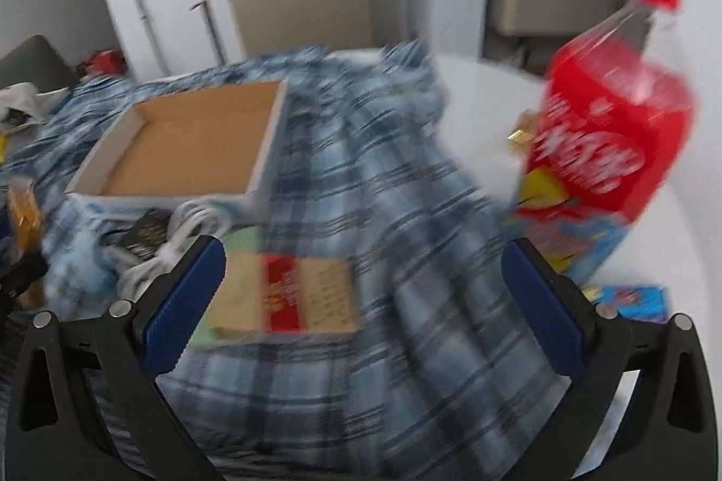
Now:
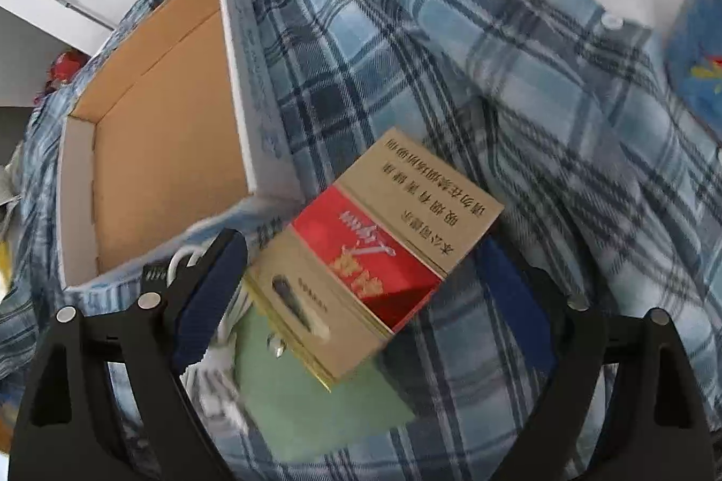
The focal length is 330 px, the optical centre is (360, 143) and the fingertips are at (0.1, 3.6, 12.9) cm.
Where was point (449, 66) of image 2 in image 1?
[367, 189]
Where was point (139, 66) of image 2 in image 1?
[200, 110]
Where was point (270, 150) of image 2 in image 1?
[263, 187]
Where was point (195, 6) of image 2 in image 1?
[255, 99]
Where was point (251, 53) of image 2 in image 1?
[275, 144]
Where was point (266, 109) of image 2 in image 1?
[269, 174]
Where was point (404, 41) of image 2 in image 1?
[354, 170]
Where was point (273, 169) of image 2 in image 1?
[260, 198]
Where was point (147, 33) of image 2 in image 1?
[215, 95]
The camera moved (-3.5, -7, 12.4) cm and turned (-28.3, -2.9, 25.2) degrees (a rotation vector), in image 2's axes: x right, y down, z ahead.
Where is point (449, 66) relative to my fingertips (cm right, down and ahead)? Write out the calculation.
Match in image 1: (367, 189)
Lens distortion: small
With the camera's turn undone = (367, 189) rotated by (28.3, 2.9, -25.2) degrees = (367, 14)
Shift in x = 367 - 449 = -82 px
Pixels from centre = 367 - 360 = 7 px
Depth = (focal length * move right - pixels from centre * move ahead) / shift = (330 * (-3.5) - 7 * 12.4) / (-82) = (-1155 - 86.8) / (-82) = -1241.8 / (-82) = 15.1 cm
Right of the camera ≈ 4.3 cm
Down from the camera ≈ -3.8 cm
From the fingertips = (right, down, depth) - fingertips = (4.3, -3.8, 15.1) - (0.1, 3.6, 12.9) = (4.2, -7.4, 2.2) cm
Between the fingers? no
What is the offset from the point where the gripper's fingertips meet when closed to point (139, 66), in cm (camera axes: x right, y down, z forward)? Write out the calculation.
Match in image 1: (200, 110)
Lens distortion: too large to triangulate
Estimated depth ≈ 24.7 cm
Right of the camera ≈ -20.3 cm
Down from the camera ≈ -7.2 cm
From the fingertips = (right, down, depth) - fingertips = (-20.3, -7.2, 24.7) - (0.1, 3.6, 12.9) = (-20.4, -10.8, 11.8) cm
Between the fingers? no
